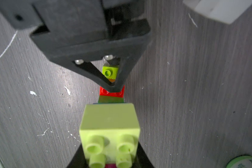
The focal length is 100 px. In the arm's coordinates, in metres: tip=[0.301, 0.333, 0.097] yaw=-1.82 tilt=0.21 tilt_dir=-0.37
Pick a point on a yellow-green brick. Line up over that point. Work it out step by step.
Yellow-green brick: pixel (109, 123)
Spot straight below the gripper: (113, 136)
Offset right in the image ≈ -0.003 m
Offset up in the image ≈ 0.034 m
Image right, in the arm's axes = (cos(yaw), sin(yaw)) = (cos(-1.82), sin(-1.82)) = (-0.247, -0.969)
Image up, in the arm's axes = (-sin(yaw), cos(yaw)) = (0.969, -0.247)
Move = offset right * image right + offset up * image up = -0.003 * (-0.247, -0.969) + 0.034 * (0.969, -0.247) = (0.034, -0.005) m
Goal = tip + move = (0.301, 0.333) + (0.034, -0.005) = (0.335, 0.328) m
Length of the move = sqrt(0.034^2 + (-0.005)^2) = 0.034 m
Lined up already (within 0.02 m)? 0.034 >= 0.02, so no
